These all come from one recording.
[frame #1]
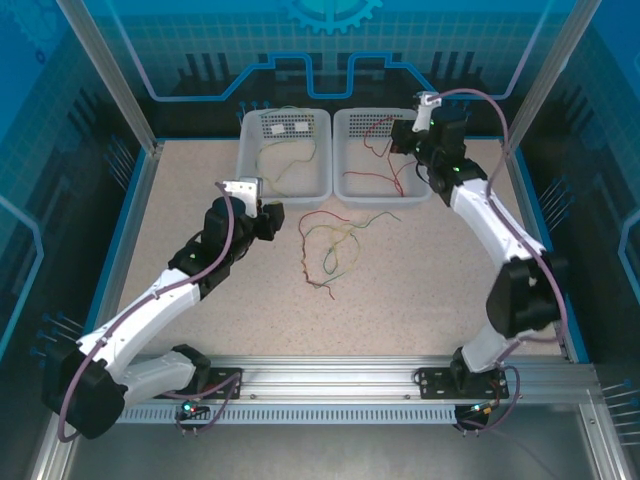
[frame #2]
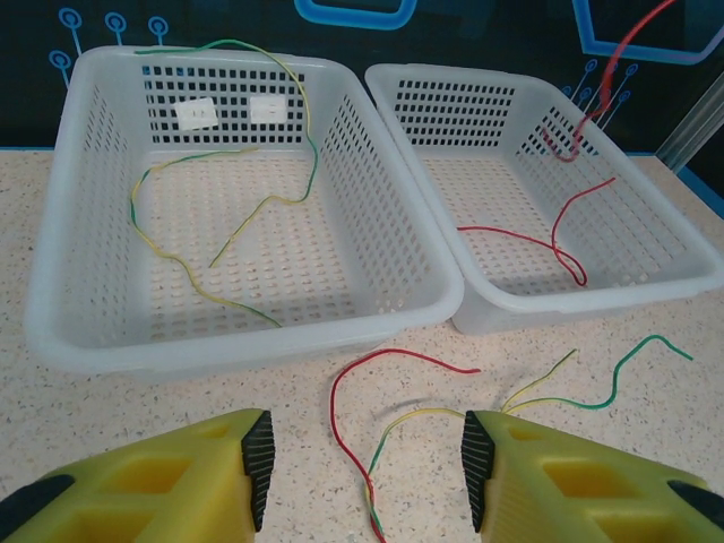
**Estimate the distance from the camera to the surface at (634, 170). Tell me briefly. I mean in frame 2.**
Depth: 18.2 inches.

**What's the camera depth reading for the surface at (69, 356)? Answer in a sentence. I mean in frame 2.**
It's about 8.7 inches away.

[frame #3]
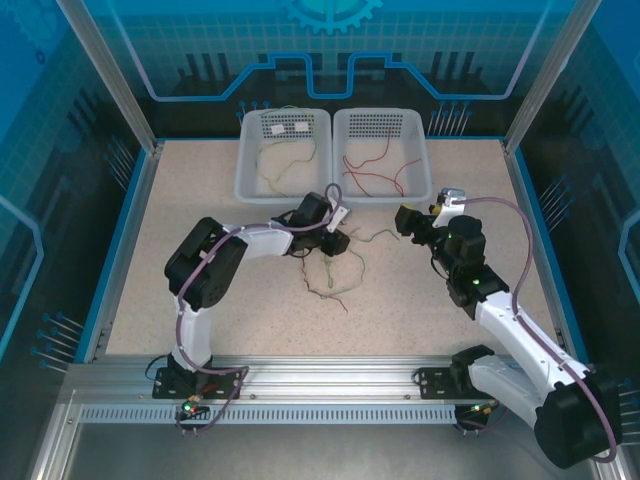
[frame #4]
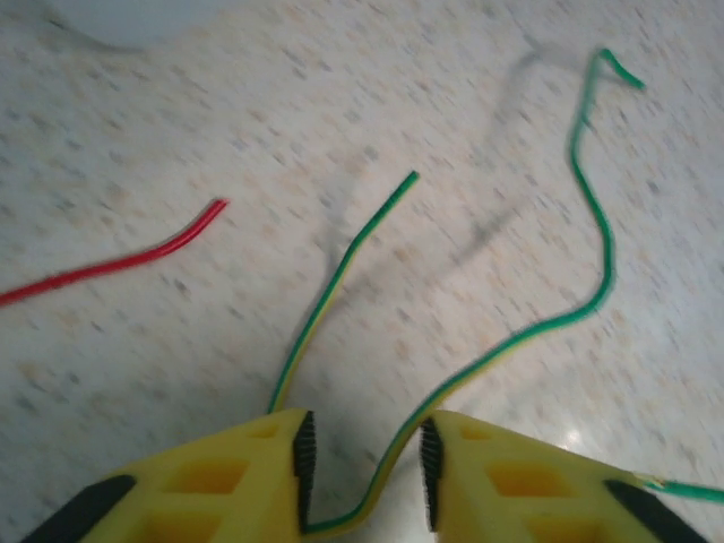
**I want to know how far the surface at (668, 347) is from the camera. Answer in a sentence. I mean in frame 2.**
That's 17.9 inches.

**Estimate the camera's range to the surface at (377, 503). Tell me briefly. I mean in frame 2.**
11.9 inches, roughly.

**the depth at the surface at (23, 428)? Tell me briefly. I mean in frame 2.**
Close to 11.4 inches.

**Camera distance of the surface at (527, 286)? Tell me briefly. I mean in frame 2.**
Estimated at 18.1 inches.

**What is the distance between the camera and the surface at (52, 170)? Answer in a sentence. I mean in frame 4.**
Its depth is about 4.2 inches.

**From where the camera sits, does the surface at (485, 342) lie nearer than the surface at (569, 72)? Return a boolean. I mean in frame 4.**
true

